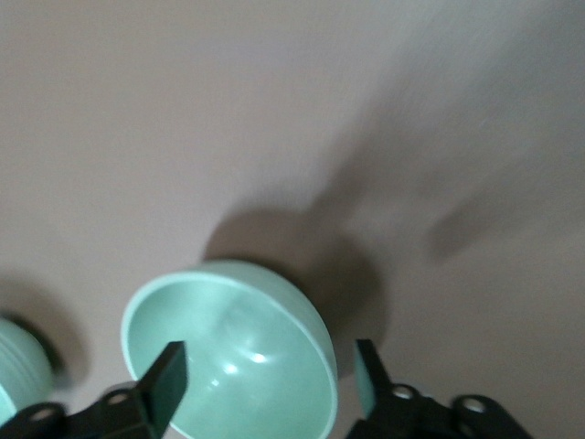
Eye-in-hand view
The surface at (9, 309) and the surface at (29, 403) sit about 9 centimeters from each other.
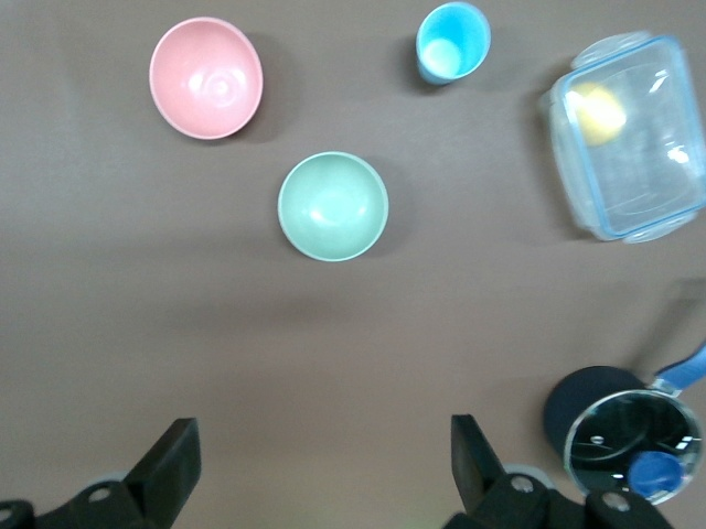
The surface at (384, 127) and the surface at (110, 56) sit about 37 centimeters from each other.
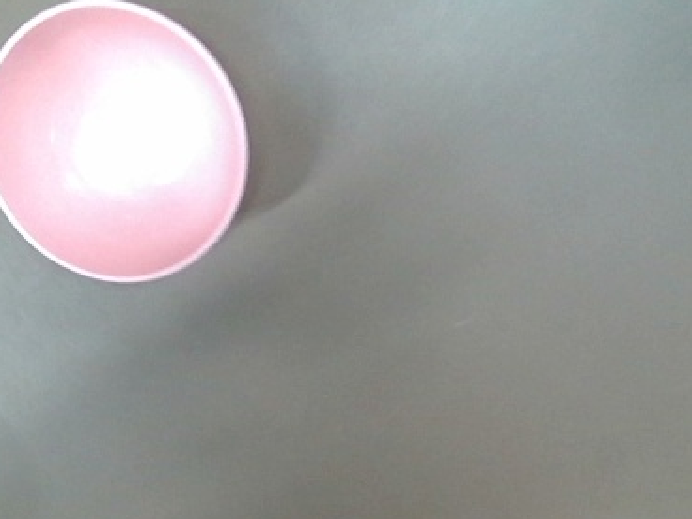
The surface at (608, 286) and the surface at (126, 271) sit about 27 centimeters from each other.
